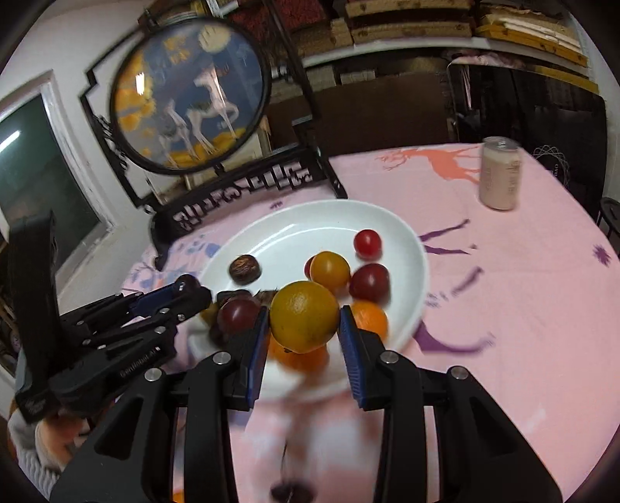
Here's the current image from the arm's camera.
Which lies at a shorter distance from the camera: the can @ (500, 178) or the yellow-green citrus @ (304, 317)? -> yellow-green citrus
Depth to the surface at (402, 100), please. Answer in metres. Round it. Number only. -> 0.78
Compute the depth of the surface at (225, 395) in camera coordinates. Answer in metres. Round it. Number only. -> 0.06
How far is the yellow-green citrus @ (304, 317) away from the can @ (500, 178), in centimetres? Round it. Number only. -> 29
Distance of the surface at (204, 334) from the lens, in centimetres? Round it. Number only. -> 22
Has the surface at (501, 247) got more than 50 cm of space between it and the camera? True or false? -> false
